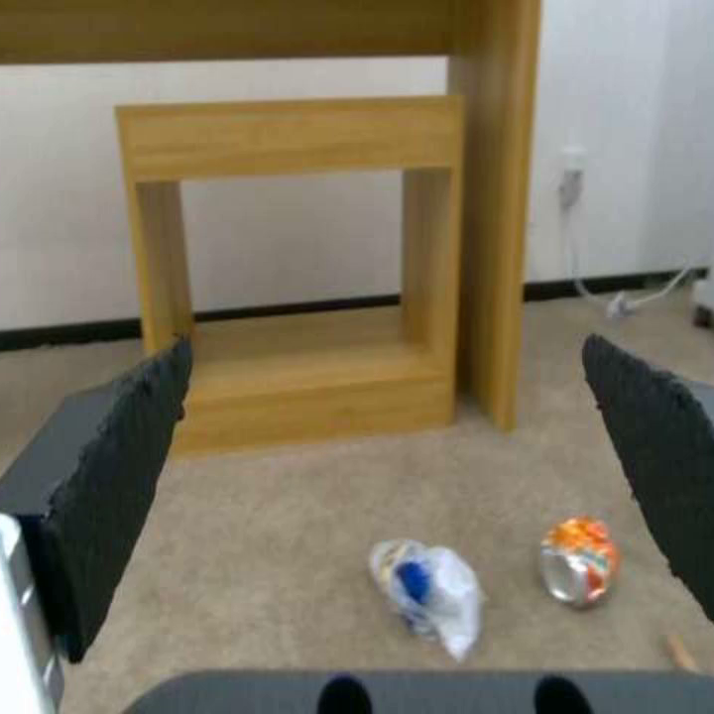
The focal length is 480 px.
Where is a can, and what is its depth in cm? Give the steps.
Pixel: (579, 558)
Endpoints: (542, 579), (614, 546)
Size in pixels = √((614 - 542)² + (579 - 546)²) = 79 px
True size ≈ 9.8 cm
Depth = focal length · true size / size in pixels = 480 · 9.8 / 79 = 59.5 cm
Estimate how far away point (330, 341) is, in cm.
107.7
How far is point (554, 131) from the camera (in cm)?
143.0
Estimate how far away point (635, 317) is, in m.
1.401
